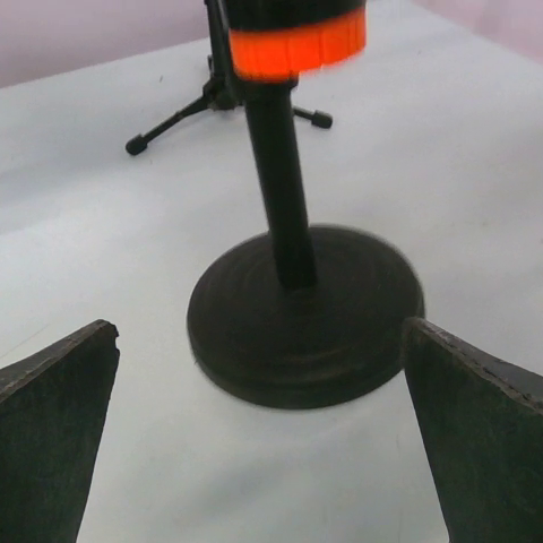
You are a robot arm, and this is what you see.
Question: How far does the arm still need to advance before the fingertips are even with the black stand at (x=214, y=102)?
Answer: 15.5 inches.

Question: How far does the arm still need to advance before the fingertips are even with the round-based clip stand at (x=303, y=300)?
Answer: 1.6 inches.

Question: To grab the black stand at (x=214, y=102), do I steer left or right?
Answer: Left, as far as I can tell.

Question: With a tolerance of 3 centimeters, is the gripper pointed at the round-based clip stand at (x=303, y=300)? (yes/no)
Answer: No.

